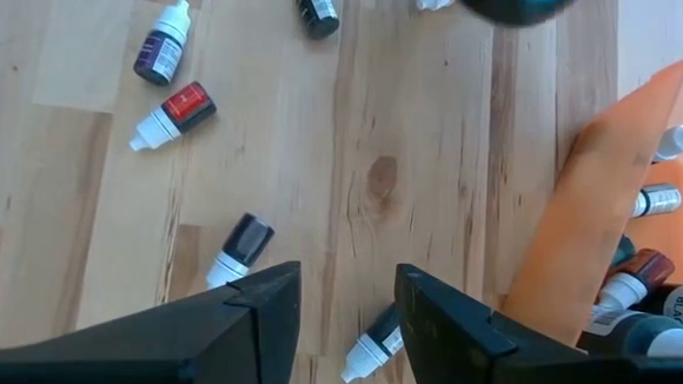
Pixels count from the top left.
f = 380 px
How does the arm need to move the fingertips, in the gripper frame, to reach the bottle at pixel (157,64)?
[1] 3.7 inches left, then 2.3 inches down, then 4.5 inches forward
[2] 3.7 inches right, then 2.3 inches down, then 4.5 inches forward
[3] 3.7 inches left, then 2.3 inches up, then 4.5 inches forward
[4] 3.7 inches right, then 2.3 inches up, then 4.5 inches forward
3

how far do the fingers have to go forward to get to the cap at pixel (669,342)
0.6 inches

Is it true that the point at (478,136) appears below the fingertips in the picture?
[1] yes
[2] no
2

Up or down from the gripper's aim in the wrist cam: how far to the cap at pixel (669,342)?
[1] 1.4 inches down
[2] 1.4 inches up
1

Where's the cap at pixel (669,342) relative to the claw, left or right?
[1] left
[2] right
2

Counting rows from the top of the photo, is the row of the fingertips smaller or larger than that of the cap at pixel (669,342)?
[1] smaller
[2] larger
1

